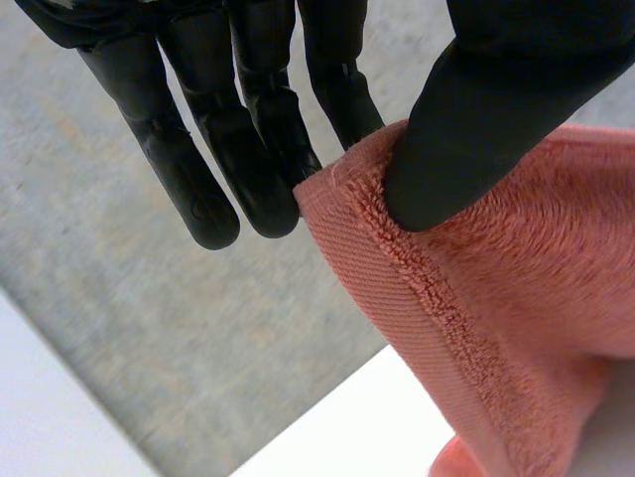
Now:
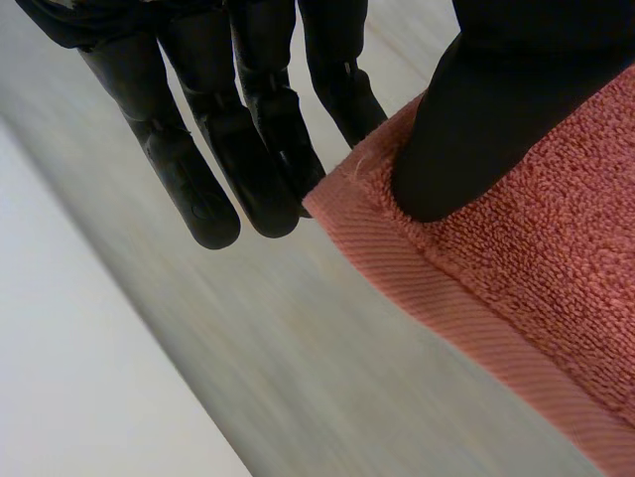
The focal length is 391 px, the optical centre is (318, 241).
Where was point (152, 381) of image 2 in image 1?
out of view
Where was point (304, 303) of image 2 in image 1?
[135, 236]
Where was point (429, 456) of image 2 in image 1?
[233, 365]
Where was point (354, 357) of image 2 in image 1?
[177, 285]
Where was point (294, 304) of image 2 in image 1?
[125, 236]
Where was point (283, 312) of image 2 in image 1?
[114, 243]
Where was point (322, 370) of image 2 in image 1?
[148, 294]
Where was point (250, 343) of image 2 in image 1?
[81, 268]
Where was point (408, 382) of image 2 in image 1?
[222, 307]
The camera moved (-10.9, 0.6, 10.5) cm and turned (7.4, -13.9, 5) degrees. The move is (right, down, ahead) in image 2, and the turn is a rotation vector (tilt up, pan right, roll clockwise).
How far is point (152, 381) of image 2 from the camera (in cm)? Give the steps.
In image 1: out of view, so can't triangulate
Estimated depth ≈ 48.3 cm
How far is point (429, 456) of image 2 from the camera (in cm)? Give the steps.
In image 1: (233, 365)
Lens distortion: small
Corrected for the turn = (233, 365) rotated by (-7.4, 13.9, -5) degrees = (341, 423)
Parallax in x = 341 − 429 = -88 px
Pixels from centre = 341 − 318 = 23 px
Depth = (focal length × move right − pixels from centre × move ahead) ÷ parallax = (391 × (-10.9) − 23 × 10.5) ÷ (-88) = (-4261.9 − 241.5) ÷ (-88) = -4503.4 ÷ (-88) = 51.2 cm
